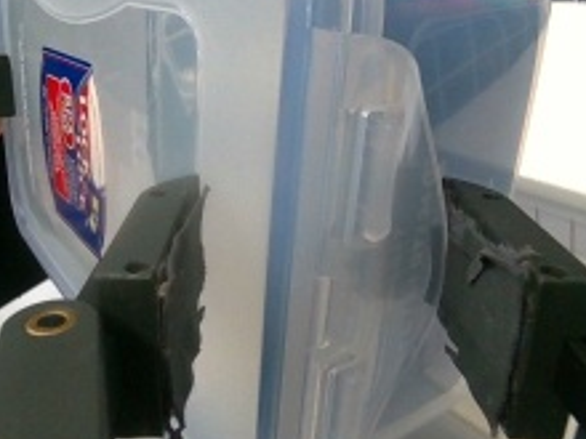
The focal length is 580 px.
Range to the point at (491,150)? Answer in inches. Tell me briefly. Estimated at 5.5 inches.
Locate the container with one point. (230,81)
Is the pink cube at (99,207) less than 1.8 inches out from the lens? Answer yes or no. I don't see any pink cube in this image.
